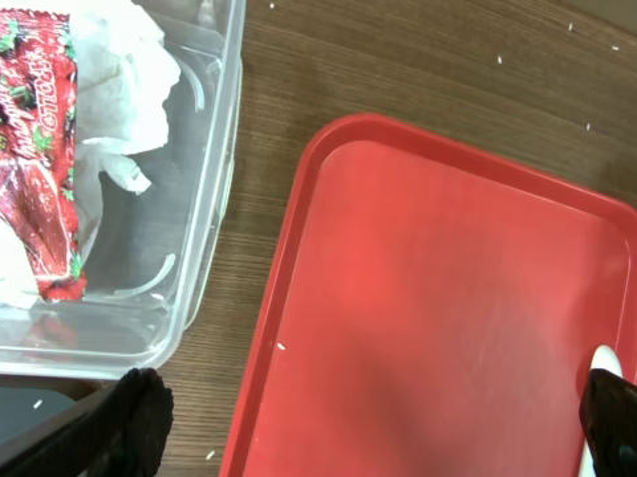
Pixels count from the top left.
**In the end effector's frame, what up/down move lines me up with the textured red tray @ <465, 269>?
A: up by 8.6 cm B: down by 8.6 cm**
B

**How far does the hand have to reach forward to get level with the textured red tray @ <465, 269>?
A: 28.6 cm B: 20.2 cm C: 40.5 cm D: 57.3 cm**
B

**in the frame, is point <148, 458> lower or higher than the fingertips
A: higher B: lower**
B

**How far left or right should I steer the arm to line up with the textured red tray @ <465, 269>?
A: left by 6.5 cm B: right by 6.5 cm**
B

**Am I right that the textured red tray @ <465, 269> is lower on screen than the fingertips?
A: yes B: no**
B

